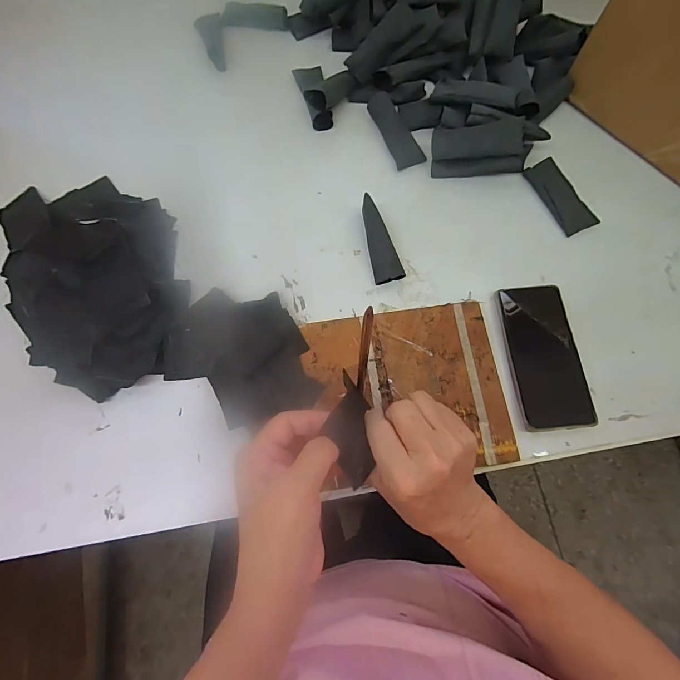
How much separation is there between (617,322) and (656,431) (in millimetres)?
126

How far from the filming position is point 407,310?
0.414 metres

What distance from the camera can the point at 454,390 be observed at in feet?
1.275

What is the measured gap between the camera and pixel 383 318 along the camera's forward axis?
1.350ft

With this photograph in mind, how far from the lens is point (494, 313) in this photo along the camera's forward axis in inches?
16.71

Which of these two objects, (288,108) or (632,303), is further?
(288,108)

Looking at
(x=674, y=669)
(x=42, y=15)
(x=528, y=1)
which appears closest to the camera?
(x=674, y=669)

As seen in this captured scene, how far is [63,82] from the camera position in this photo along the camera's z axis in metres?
0.551

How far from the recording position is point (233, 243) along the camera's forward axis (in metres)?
0.455

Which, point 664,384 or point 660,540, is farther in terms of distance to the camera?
point 660,540

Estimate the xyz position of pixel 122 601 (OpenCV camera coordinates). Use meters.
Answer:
(-0.588, 0.707, 0.977)

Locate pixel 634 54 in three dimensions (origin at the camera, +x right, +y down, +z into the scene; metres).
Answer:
(0.343, -0.333, 0.420)

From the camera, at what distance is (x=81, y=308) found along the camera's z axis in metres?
0.381

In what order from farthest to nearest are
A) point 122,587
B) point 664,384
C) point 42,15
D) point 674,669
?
point 122,587, point 42,15, point 664,384, point 674,669

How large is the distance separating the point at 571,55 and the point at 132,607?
1.513 metres

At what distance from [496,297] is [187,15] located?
2.138 ft

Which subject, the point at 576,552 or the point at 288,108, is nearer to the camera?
the point at 288,108

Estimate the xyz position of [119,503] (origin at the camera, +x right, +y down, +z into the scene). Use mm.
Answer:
(-226, 167, 370)

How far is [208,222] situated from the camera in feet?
1.547

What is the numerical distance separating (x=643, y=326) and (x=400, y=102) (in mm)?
422

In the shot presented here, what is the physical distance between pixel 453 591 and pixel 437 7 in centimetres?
69.1

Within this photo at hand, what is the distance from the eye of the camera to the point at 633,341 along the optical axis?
41.7cm

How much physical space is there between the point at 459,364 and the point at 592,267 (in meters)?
0.210
